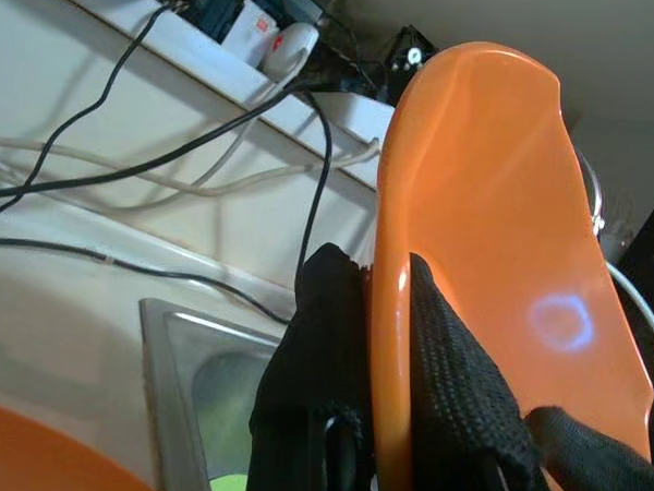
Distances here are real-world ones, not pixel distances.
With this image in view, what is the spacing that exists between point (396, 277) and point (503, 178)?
12.5 centimetres

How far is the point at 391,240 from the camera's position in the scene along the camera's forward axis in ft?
0.227

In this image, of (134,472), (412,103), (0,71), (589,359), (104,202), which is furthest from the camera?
(104,202)

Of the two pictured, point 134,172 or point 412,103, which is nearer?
point 412,103

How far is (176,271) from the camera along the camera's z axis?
47.9cm

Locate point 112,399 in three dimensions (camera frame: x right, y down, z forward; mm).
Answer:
(-136, 98, 281)

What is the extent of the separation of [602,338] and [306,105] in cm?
34.9

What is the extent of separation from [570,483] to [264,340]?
35.0 cm

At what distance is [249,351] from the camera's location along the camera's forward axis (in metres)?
0.435

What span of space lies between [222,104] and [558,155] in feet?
1.136

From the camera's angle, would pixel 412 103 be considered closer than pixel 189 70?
Yes

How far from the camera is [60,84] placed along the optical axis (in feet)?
1.246

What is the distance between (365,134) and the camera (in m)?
0.471

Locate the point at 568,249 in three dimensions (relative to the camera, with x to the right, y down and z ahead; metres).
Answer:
(0.108, 0.002, 0.197)

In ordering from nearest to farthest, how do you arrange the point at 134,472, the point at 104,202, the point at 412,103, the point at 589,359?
the point at 412,103
the point at 589,359
the point at 134,472
the point at 104,202

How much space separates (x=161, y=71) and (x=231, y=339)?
262 mm

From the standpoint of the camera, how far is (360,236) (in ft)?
1.918

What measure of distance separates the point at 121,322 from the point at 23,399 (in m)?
0.118

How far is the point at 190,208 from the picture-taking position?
1.559 ft

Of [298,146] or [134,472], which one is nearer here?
[134,472]

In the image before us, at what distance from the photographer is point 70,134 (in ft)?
1.293

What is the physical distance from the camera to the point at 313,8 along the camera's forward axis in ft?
1.593

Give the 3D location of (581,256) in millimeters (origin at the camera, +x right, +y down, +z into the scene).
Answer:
(115, 5, 199)
